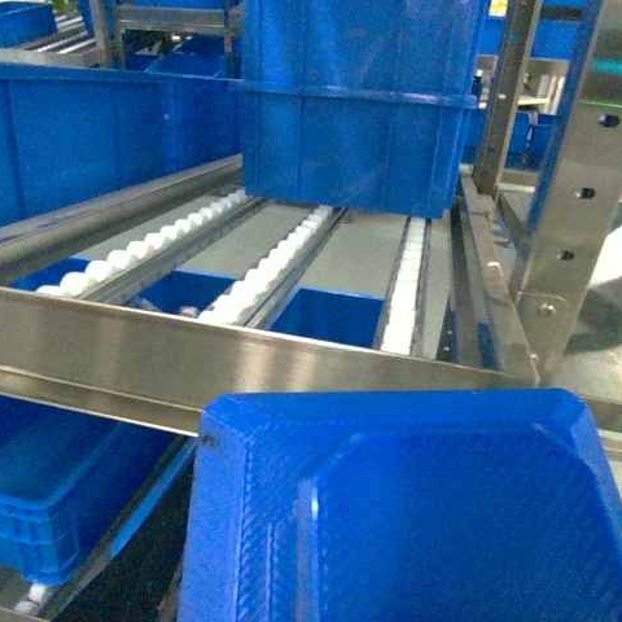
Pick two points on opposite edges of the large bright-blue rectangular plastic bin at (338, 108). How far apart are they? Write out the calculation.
Physical size: about 32.2 cm
Edges: (242, 108), (469, 108)
Size in pixels = 469 - 242 = 227 px
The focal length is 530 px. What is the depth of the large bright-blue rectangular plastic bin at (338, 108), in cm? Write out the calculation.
Depth = focal length * physical size / size in pixels = 530 * 32.2 / 227 = 75.2 cm
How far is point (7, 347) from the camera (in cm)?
40.4
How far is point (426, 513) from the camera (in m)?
0.07
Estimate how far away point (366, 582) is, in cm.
6.3
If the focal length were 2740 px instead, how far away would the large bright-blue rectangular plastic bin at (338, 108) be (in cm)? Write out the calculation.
Depth = focal length * physical size / size in pixels = 2740 * 32.2 / 227 = 388.7 cm
